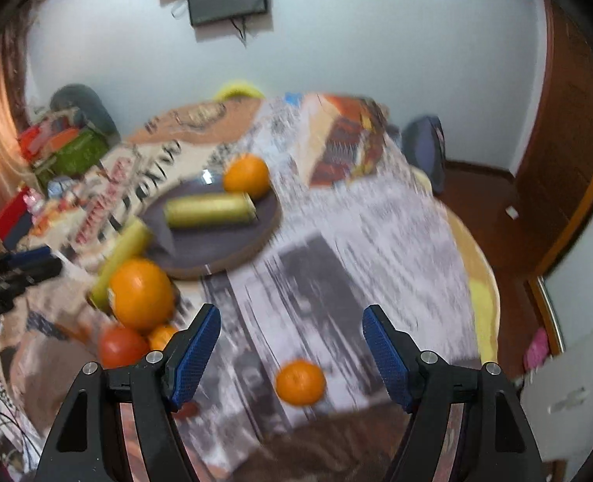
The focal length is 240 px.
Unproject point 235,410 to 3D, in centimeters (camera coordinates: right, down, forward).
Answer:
(-4.7, 13.2, 14.9)

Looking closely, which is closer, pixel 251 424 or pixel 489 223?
pixel 251 424

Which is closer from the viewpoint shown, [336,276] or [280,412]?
[280,412]

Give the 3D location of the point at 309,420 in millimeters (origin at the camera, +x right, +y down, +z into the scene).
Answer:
(11, 135, 145)

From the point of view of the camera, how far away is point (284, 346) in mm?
190

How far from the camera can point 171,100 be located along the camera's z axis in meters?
1.11

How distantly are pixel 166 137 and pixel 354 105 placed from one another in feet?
1.46

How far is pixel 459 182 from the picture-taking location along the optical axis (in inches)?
52.75

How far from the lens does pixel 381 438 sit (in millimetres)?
130

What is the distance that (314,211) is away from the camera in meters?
0.30

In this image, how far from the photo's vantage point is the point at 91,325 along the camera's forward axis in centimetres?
18.6

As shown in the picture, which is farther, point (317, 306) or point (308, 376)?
point (317, 306)

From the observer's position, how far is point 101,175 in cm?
37.6

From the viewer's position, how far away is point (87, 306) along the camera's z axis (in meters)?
0.20

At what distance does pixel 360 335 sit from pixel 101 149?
183.0cm

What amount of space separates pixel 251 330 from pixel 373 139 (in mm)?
433

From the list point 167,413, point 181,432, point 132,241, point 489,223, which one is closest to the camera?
point 167,413

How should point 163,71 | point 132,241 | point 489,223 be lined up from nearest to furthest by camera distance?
1. point 132,241
2. point 163,71
3. point 489,223

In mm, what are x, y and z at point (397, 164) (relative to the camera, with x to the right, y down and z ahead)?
(184, -139, 395)

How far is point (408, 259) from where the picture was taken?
0.24m

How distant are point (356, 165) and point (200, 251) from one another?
0.887ft

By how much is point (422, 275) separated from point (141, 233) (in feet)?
0.98

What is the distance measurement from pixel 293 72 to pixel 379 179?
3.563ft
